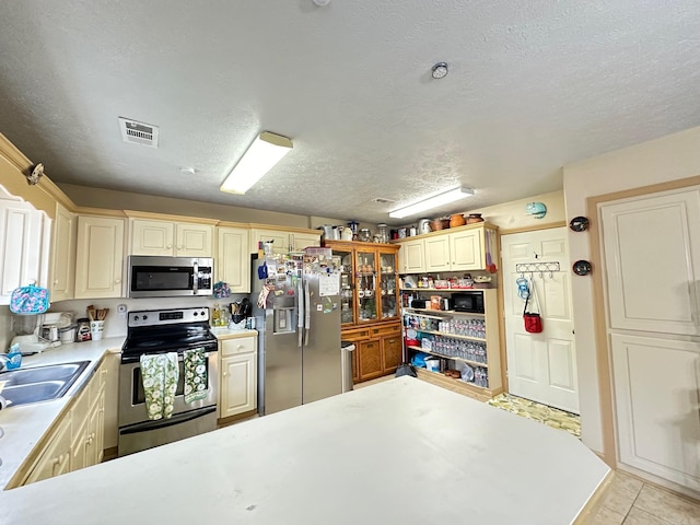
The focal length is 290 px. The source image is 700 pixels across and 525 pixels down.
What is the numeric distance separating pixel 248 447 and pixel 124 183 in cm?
308

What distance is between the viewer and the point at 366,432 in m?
0.96

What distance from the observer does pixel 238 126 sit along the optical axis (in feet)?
6.15

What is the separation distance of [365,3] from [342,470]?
153cm

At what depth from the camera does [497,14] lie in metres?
1.13

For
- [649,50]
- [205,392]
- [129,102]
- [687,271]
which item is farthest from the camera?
[205,392]

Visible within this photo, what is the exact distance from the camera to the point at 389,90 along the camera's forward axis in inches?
61.0

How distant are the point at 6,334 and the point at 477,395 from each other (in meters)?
4.65

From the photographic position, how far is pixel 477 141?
2119 mm

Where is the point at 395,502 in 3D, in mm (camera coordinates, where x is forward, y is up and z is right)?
(646, -531, 100)

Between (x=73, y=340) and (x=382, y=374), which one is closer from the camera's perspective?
(x=73, y=340)

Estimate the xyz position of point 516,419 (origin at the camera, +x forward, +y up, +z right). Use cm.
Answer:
(107, -58, 61)

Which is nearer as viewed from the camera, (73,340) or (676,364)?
(676,364)

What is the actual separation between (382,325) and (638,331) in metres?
2.91

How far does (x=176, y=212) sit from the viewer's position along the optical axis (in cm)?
345

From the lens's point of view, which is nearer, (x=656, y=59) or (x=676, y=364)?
(x=656, y=59)

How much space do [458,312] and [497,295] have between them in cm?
53

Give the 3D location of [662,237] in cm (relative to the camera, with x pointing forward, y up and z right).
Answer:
(205, 17, 219)

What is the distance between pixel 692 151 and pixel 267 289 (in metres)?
3.57

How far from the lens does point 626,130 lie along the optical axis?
199 cm

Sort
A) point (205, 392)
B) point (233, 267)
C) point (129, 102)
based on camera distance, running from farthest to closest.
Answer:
point (233, 267) > point (205, 392) > point (129, 102)

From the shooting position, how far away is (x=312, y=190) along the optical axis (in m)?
3.17

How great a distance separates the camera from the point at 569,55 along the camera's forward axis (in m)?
1.34
